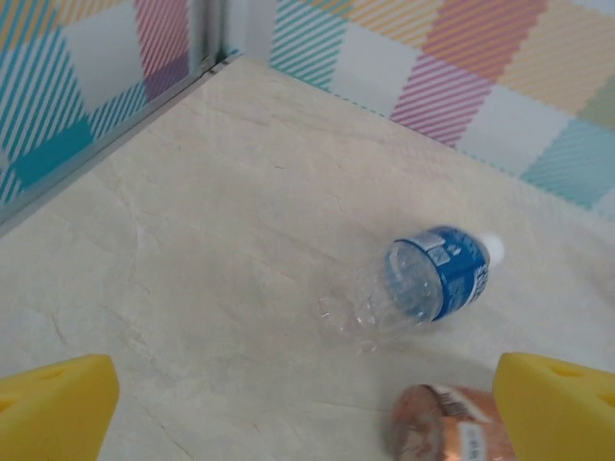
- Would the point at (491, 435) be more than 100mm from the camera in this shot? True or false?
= True.
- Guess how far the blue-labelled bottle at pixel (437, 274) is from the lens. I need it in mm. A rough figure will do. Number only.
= 249
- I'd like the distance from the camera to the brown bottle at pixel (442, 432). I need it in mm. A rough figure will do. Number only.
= 186
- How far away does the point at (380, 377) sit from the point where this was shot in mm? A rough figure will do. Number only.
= 260
